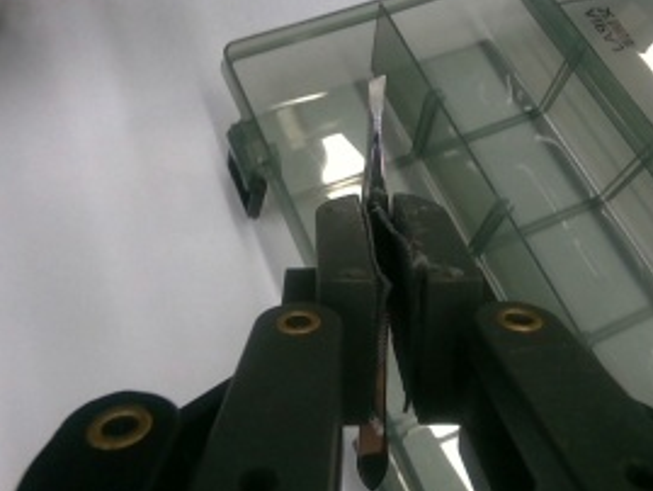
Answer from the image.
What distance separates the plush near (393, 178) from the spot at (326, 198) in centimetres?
No plush visible.
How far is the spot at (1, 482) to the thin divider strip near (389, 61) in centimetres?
21.0 centimeters.
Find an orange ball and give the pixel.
Not found.
